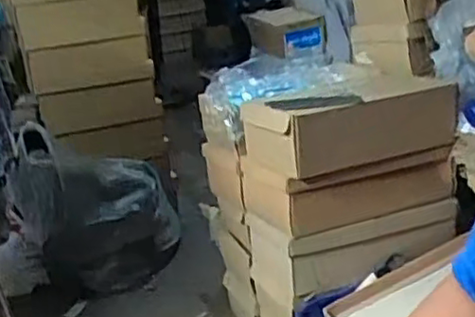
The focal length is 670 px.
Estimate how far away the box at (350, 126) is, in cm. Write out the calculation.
Edges: (245, 146), (457, 102)
True span ~ 36.6 cm
Span in the image = sqrt((457 - 245)**2 + (146 - 102)**2) = 217 px
Depth = focal length * true span / span in the image = 670 * 36.6 / 217 = 113.0 cm
